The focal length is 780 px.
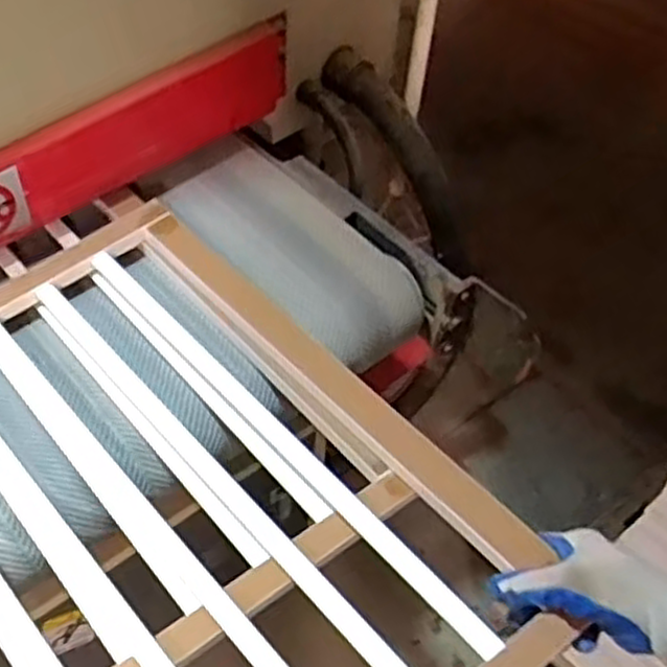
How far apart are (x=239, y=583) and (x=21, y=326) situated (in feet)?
1.23

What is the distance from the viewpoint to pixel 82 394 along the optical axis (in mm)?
762

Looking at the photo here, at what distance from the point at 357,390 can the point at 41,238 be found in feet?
1.38

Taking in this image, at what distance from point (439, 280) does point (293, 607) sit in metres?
0.43

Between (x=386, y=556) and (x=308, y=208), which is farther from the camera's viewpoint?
(x=308, y=208)

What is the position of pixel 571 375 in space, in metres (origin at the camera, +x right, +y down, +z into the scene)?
(0.545, 0.114, 1.976)

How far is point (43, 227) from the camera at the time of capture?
0.88 metres

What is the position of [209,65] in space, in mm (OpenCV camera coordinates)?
(-147, -297, 942)

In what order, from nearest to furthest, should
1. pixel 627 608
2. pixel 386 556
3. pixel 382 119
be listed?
1. pixel 627 608
2. pixel 386 556
3. pixel 382 119

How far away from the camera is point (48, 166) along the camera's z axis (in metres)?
0.86

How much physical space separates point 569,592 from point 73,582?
38.6 centimetres

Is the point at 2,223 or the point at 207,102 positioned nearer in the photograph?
the point at 2,223

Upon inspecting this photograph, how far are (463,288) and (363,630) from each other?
0.43m

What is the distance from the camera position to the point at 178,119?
37.31 inches

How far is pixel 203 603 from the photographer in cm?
59.3

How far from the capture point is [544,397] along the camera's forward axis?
1.96m

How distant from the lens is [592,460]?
6.091 feet

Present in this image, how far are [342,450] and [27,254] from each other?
1.451ft

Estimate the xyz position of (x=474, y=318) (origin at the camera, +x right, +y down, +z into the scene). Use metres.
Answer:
(0.149, -0.011, 0.923)

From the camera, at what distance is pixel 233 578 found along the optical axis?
63.8 centimetres

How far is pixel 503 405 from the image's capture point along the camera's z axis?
198.4 cm

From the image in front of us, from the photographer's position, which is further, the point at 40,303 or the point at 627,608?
the point at 40,303

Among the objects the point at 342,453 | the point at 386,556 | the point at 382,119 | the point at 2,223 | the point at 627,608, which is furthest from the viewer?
the point at 382,119
